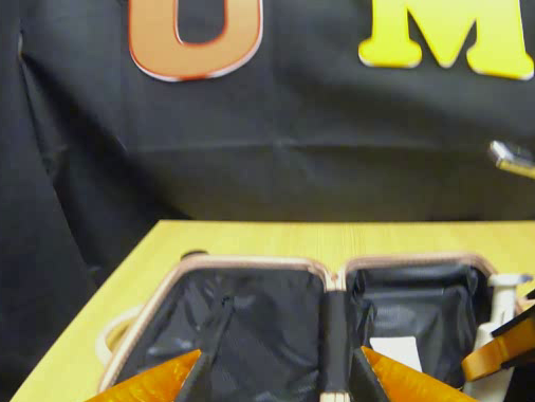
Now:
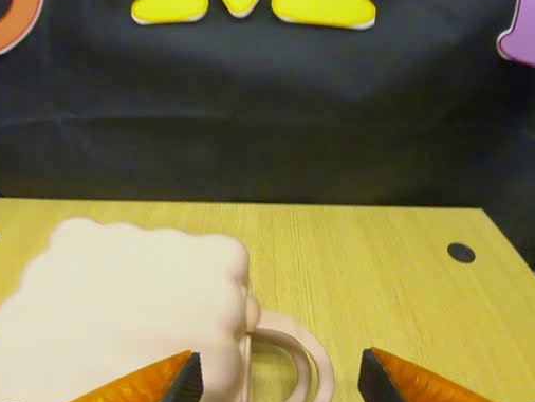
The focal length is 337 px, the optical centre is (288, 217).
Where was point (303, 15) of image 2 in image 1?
[490, 68]
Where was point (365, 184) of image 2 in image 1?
[528, 204]
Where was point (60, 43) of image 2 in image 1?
[288, 71]
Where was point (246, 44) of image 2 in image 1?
[450, 89]
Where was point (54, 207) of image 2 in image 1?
[260, 229]
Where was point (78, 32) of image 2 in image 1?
[306, 65]
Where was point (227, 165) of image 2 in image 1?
[431, 191]
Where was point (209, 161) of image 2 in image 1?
[418, 187]
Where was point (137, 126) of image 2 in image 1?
[360, 154]
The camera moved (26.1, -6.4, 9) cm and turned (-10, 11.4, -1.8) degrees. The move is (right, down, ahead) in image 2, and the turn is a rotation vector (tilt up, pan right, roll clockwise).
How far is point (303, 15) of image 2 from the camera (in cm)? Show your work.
Match in image 1: (490, 68)
Lens distortion: too large to triangulate
Depth by eye ≈ 39.3 cm
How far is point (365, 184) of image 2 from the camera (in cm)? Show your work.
Match in image 1: (528, 204)
Lens distortion: too large to triangulate
Depth by eye ≈ 59.2 cm
